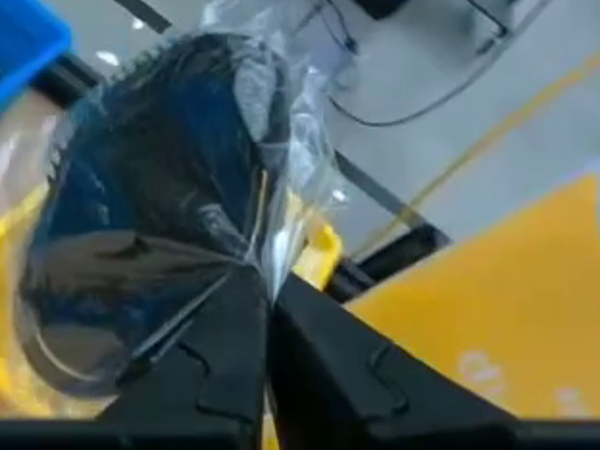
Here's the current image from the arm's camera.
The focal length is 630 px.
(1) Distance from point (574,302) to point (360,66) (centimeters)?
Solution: 198.7 cm.
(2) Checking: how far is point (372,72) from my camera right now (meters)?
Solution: 2.097 m.
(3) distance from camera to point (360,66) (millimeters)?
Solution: 2072 mm.
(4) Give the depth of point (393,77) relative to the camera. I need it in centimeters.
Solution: 215.2 cm.
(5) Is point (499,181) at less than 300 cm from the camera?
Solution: Yes.
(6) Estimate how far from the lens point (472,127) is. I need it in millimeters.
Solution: 2280 mm.
